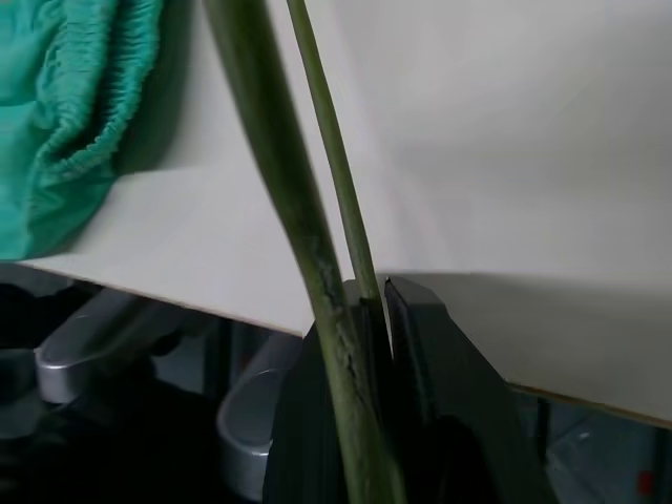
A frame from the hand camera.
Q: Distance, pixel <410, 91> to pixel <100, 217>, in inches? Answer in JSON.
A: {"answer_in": 5.7}
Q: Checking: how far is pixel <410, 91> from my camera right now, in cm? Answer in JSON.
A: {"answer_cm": 10.4}
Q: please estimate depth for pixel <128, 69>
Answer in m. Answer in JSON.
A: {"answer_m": 0.140}
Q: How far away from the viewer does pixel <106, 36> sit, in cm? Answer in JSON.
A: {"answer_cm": 13.7}
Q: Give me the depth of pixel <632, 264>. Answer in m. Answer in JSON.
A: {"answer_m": 0.084}
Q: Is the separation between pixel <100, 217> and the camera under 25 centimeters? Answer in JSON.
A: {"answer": true}
